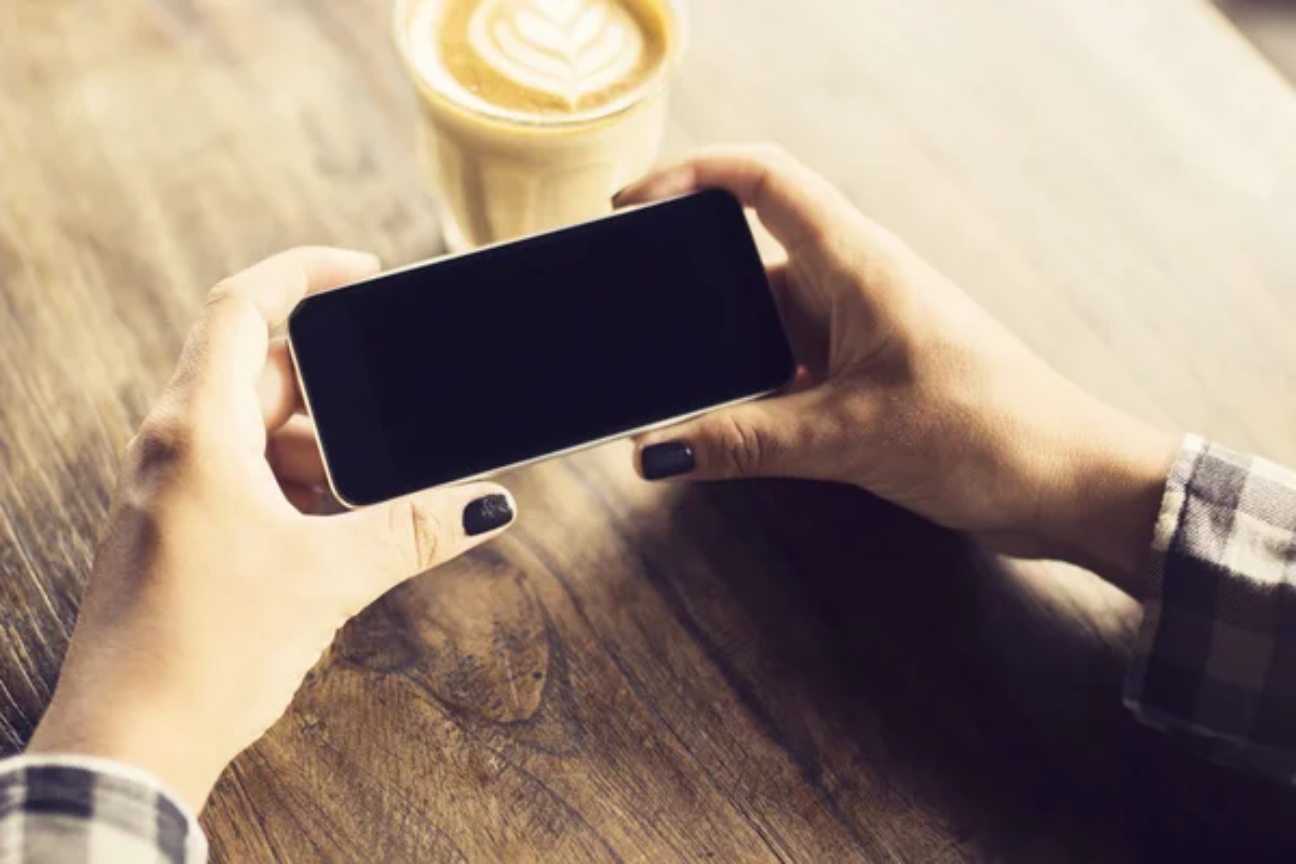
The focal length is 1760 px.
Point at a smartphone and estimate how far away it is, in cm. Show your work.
Position in the image: (538, 346)
Edge pixels: (309, 407), (767, 286)
Apparent span = sqrt((767 - 309)^2 + (407 - 286)^2) = 474 px
Actual span: about 13.3 cm
Depth = focal length * actual span / apparent span = 1760 * 13.3 / 474 = 49.4 cm
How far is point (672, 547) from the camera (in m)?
0.52
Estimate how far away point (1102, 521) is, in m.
0.50
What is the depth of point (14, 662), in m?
0.49
